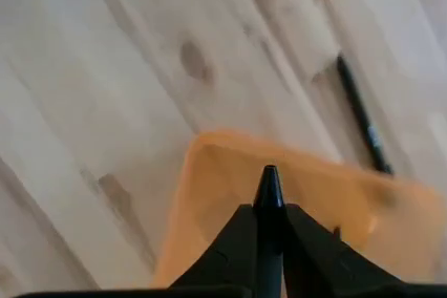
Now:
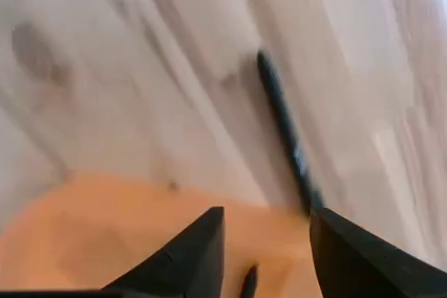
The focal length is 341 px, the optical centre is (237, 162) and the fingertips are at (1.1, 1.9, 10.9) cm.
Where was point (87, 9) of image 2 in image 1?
[227, 33]
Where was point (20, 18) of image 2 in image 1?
[186, 38]
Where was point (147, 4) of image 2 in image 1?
[263, 28]
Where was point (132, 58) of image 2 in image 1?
[253, 63]
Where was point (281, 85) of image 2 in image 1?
[355, 81]
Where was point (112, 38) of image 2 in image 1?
[241, 50]
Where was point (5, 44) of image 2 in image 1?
[176, 54]
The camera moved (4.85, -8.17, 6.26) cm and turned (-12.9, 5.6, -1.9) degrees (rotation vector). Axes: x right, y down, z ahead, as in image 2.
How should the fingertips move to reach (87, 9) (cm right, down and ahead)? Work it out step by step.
Match in image 1: (227, 33)
Lens distortion: small
With the camera's turn undone = (227, 33) rotated by (12.9, -5.6, 1.9) degrees = (196, -67)
Parallax in x = 196 − 87 = 109 px
Pixels from centre = 196 − 237 = -41 px
Depth = (focal length × move right − pixels from centre × move ahead) / parallax = (341 × 4.85 − (-41) × 6.26) / 109 = (1653.85 − (-256.66)) / 109 = 1910.51 / 109 = 17.5 cm
Right of the camera = (x − centre x) × depth / focal length = (87 − 237) × 17.5 / 341 = -7.7 cm
Down from the camera = (y − centre y) × depth / focal length = (9 − 162) × 17.5 / 341 = -7.9 cm
From the fingertips = (right, down, depth) − fingertips = (-7.7, -7.9, 17.5) − (1.1, 1.9, 10.9) = (-8.8, -9.8, 6.6) cm
Between the fingers? no
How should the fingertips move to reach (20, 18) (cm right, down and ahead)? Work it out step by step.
Match in image 1: (186, 38)
Lens distortion: small
With the camera's turn undone = (186, 38) rotated by (12.9, -5.6, 1.9) degrees = (149, -65)
Parallax in x = 149 − 20 = 129 px
Pixels from centre = 149 − 237 = -88 px
Depth = (focal length × move right − pixels from centre × move ahead) / parallax = (341 × 4.85 − (-88) × 6.26) / 129 = (1653.85 − (-550.88)) / 129 = 2204.73 / 129 = 17.1 cm
Right of the camera = (x − centre x) × depth / focal length = (20 − 237) × 17.1 / 341 = -10.9 cm
Down from the camera = (y − centre y) × depth / focal length = (18 − 162) × 17.1 / 341 = -7.2 cm
From the fingertips = (right, down, depth) − fingertips = (-10.9, -7.2, 17.1) − (1.1, 1.9, 10.9) = (-12.0, -9.1, 6.2) cm
Between the fingers? no
